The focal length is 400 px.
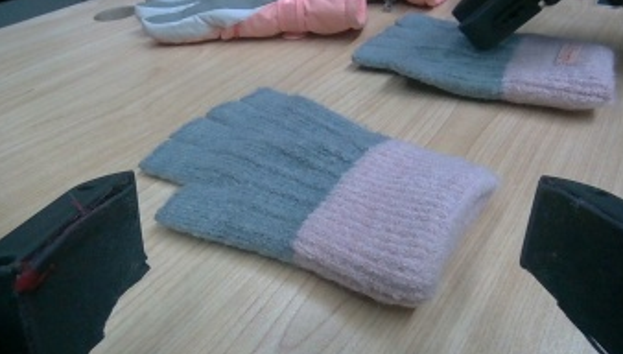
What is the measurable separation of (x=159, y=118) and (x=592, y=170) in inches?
9.36

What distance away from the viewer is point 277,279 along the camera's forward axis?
0.502ft

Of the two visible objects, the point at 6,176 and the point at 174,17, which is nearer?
the point at 6,176

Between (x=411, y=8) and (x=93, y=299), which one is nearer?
(x=93, y=299)

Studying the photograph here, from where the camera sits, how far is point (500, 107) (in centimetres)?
23.9

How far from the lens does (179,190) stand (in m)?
0.18

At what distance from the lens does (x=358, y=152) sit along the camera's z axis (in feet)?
0.62

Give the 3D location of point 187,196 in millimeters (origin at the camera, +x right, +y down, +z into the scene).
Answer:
(-56, 9, 177)

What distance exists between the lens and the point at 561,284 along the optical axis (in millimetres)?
83

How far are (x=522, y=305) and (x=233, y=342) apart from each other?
100 millimetres

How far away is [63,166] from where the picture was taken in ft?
0.70

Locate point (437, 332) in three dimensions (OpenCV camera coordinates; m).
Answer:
(0.042, 0.052, 0.134)

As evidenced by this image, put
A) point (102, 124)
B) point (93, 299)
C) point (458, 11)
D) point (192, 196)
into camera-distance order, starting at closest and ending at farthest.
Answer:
point (93, 299), point (192, 196), point (102, 124), point (458, 11)

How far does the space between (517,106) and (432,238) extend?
0.14 metres

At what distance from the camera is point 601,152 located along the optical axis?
203mm

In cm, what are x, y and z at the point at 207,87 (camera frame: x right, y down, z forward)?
(-7.3, -6.3, 27.8)

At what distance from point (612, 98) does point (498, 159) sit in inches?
3.09

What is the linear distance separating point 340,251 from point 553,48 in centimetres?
21.1

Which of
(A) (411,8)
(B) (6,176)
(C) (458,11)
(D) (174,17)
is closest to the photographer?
(B) (6,176)

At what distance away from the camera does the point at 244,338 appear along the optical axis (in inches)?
5.31

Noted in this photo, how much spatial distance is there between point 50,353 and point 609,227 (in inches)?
3.77

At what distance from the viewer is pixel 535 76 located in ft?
0.77

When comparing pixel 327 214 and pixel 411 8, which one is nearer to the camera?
pixel 327 214
